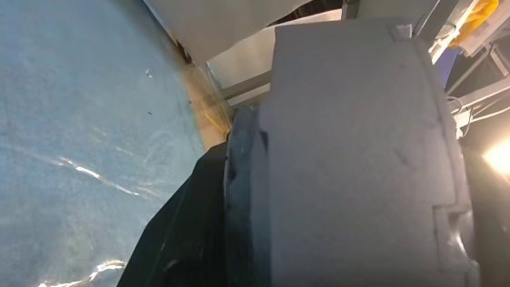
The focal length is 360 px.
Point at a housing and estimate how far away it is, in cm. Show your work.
Pixel: (364, 185)
Opposite edges: (223, 182), (465, 173)
Size in the image = √((465 − 223)² + (182 − 173)²) = 242 px
Physical size ≈ 4.5 cm
Depth = focal length × physical size ÷ size in the image = 360 × 4.5 ÷ 242 = 6.7 cm
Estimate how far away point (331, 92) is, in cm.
6.9
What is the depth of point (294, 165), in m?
0.063
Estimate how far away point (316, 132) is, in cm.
6.5
